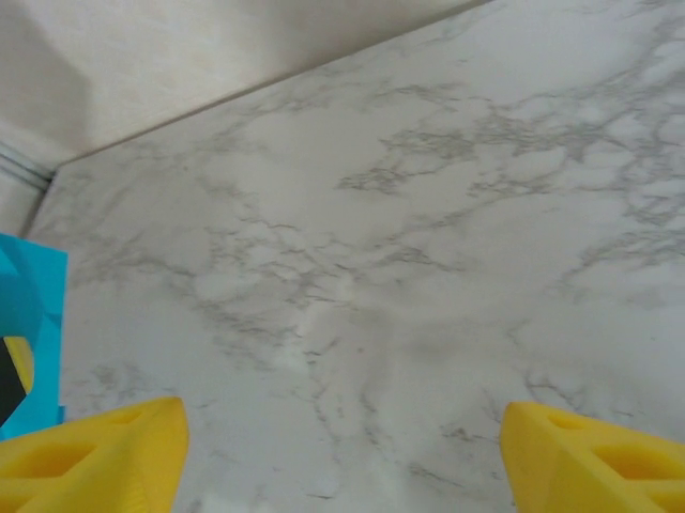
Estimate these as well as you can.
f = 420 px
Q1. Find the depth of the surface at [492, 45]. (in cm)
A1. ~35cm

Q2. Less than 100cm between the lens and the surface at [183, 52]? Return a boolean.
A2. true

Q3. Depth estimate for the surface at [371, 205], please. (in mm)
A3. ~340mm

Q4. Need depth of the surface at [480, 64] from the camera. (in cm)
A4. ~35cm

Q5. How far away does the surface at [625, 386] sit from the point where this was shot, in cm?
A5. ~21cm

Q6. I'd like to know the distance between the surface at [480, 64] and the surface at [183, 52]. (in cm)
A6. ~32cm

